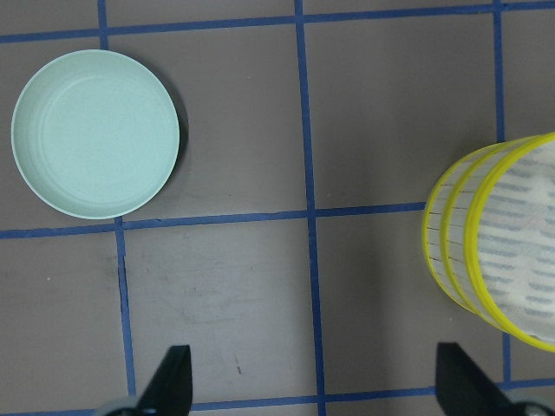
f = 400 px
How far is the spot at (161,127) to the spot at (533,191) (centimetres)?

Approximately 42.6 cm.

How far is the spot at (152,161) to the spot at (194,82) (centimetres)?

Approximately 11.1 cm.

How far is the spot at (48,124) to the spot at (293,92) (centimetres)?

Approximately 30.4 cm.

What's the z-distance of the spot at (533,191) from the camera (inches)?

Approximately 16.5 in.

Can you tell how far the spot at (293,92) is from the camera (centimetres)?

Approximately 49.9 cm.

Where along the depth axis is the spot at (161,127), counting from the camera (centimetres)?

Approximately 49.4 cm.

